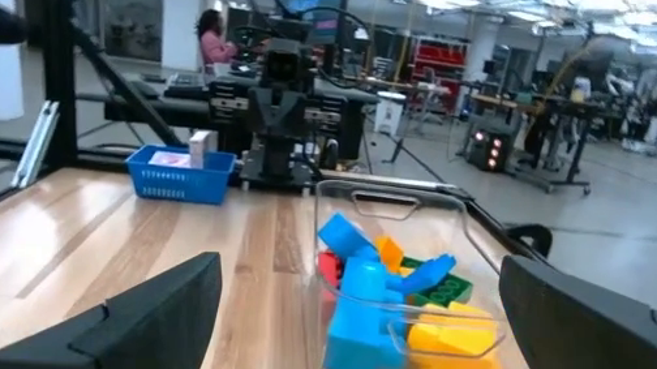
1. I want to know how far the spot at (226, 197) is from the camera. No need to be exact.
approx. 0.69 metres
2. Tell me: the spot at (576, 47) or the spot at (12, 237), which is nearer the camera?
the spot at (12, 237)
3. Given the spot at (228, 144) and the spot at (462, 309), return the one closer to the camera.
the spot at (462, 309)
